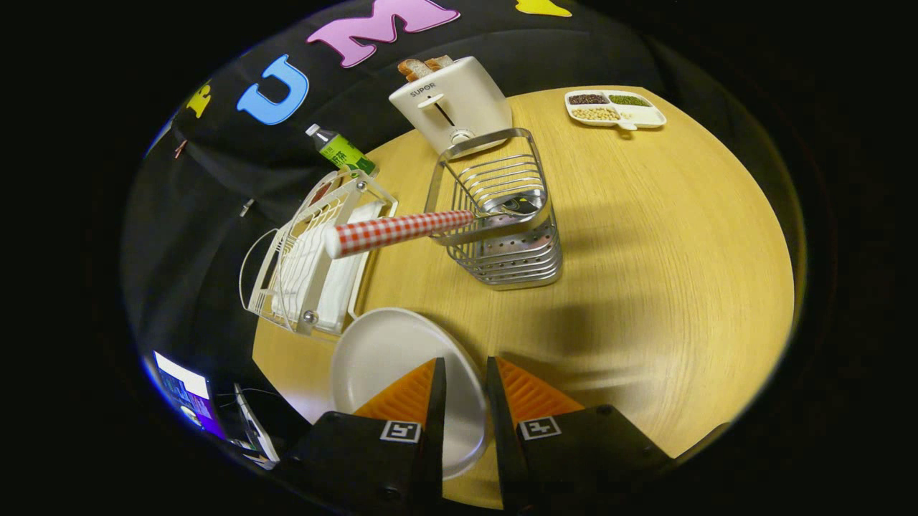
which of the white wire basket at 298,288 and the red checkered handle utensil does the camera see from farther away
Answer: The white wire basket is the farther one.
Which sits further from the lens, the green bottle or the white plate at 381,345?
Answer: The green bottle is more distant.
